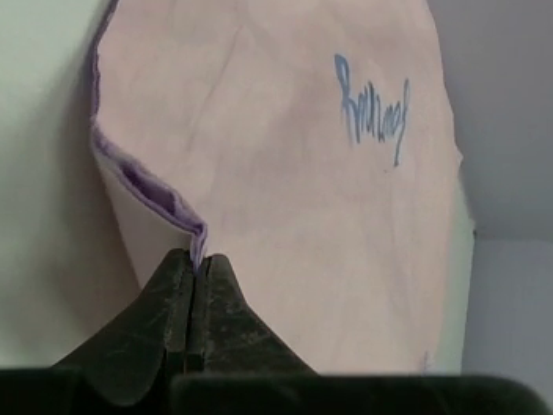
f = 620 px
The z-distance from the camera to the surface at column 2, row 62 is 0.143 metres.
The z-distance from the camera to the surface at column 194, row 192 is 0.214 metres.
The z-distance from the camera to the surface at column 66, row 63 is 0.163 metres.
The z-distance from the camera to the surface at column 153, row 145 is 0.195 metres.
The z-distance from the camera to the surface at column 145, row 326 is 0.096 metres.
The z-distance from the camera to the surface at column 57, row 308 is 0.162 metres.
